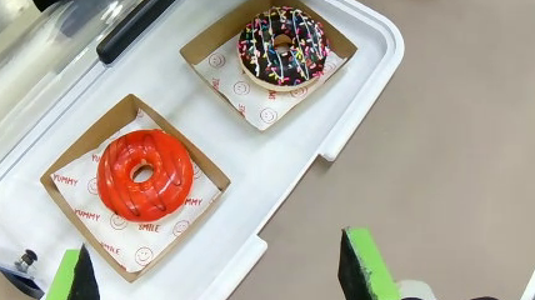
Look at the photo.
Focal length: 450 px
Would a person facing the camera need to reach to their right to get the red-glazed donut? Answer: yes
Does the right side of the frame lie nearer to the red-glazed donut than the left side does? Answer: no
